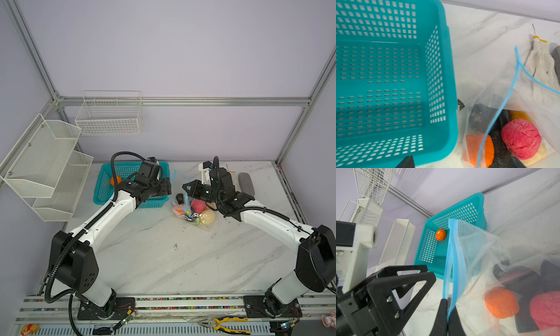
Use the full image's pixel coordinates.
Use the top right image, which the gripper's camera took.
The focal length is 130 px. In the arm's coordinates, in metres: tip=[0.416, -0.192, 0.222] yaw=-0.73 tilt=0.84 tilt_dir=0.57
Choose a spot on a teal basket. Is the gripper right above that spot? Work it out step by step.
Teal basket: at (450, 87)
Going straight down, the gripper lands at: (440, 152)
Error right in the image ≈ 0.011 m
Error up in the image ≈ 0.089 m
Image right, in the arm's axes = (cos(yaw), sin(yaw)) = (cos(-0.73), sin(-0.73)) = (0.745, -0.667)
Image up, in the arm's axes = (-sin(yaw), cos(yaw)) = (0.667, 0.745)
Move = error right · image right + error up · image up = 0.011 · (0.745, -0.667) + 0.089 · (0.667, 0.745) = (0.068, 0.059) m
New position = tip + move = (0.416, -0.192) + (0.068, 0.059) = (0.484, -0.133) m
Distance to move = √(0.068² + 0.059²) = 0.090 m
Lined up (within 0.02 m)? 0.090 ≥ 0.02, so no
